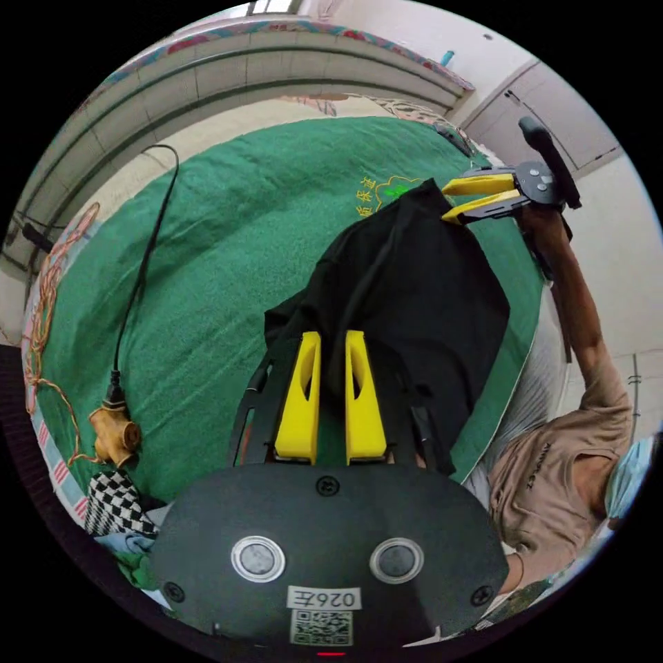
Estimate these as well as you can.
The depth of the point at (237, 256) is 20.1 centimeters.
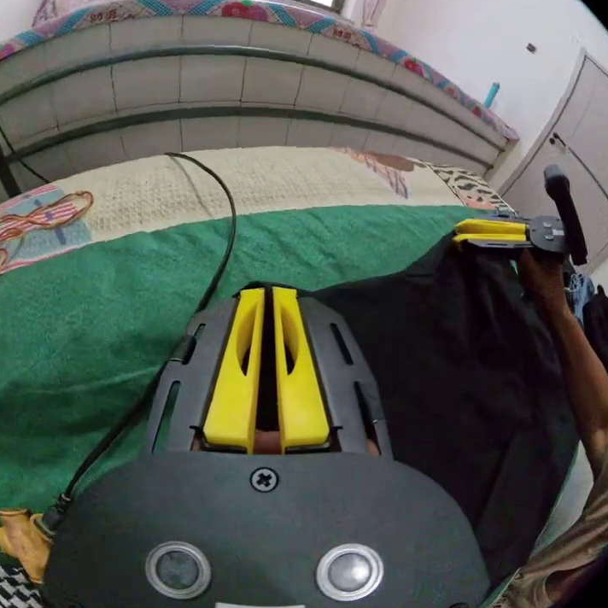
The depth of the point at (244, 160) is 35.5 centimeters.
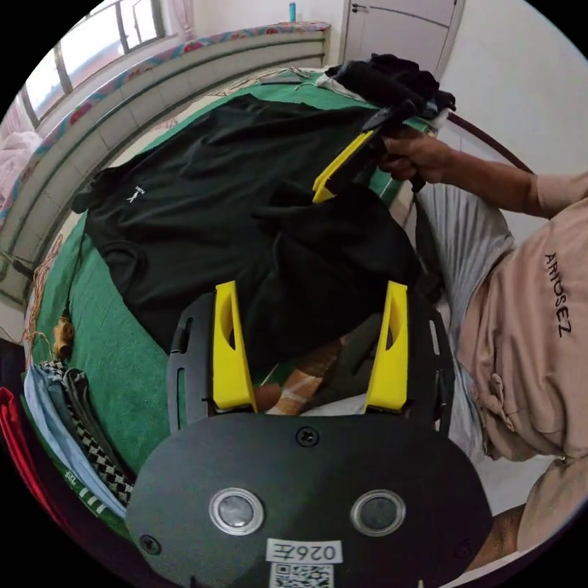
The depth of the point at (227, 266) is 26.8 centimeters.
